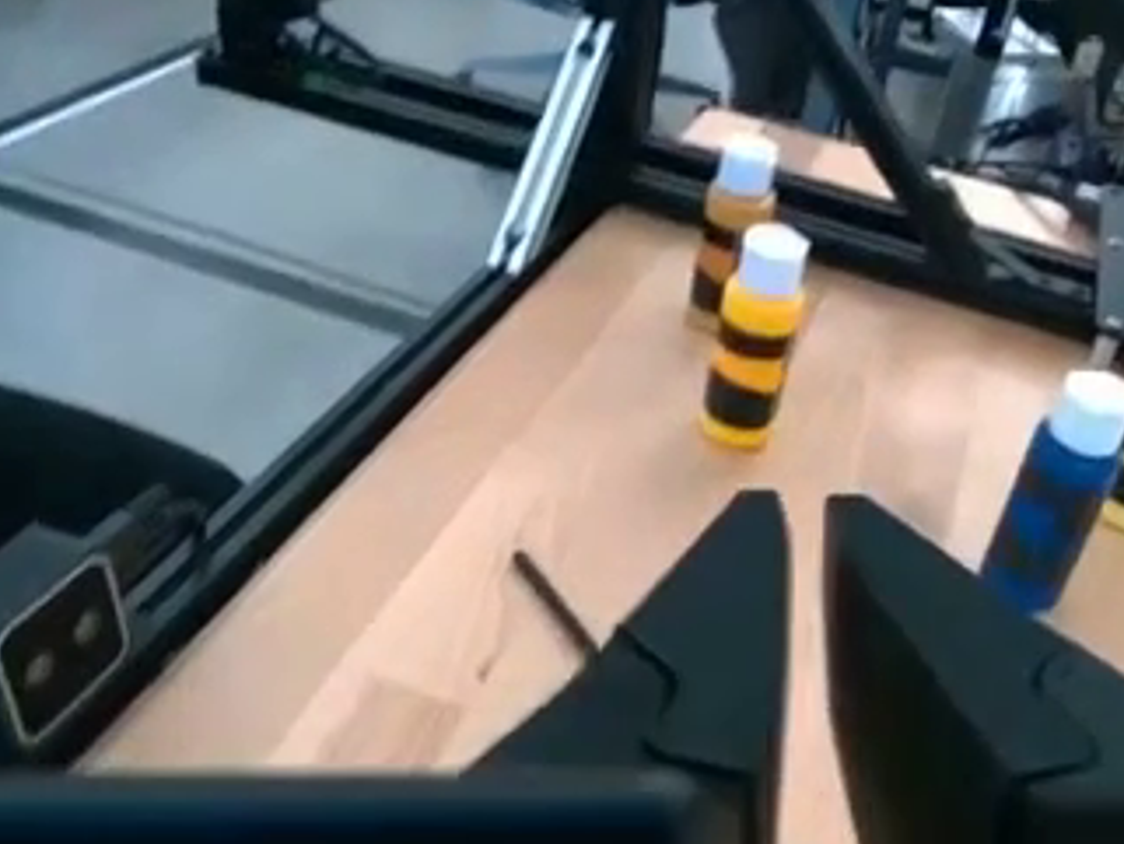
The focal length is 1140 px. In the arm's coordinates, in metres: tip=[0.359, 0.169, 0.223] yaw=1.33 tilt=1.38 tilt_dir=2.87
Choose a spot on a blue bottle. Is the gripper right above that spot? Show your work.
Blue bottle: pixel (1073, 460)
Where the gripper would land: below the image
Offset right in the image ≈ 0.147 m
Offset up in the image ≈ 0.249 m
Image right, in the arm's axes = (cos(yaw), sin(yaw)) = (cos(1.33), sin(1.33)) = (0.238, 0.971)
Image up, in the arm's axes = (-sin(yaw), cos(yaw)) = (-0.971, 0.238)
Move = offset right × image right + offset up × image up = 0.147 × (0.238, 0.971) + 0.249 × (-0.971, 0.238) = (-0.207, 0.202) m
Goal = tip + move = (0.359, 0.169) + (-0.207, 0.202) = (0.152, 0.371) m
Distance to move = √((-0.207)² + 0.202²) = 0.289 m
Lined up (within 0.02 m)? 0.289 ≥ 0.02, so no
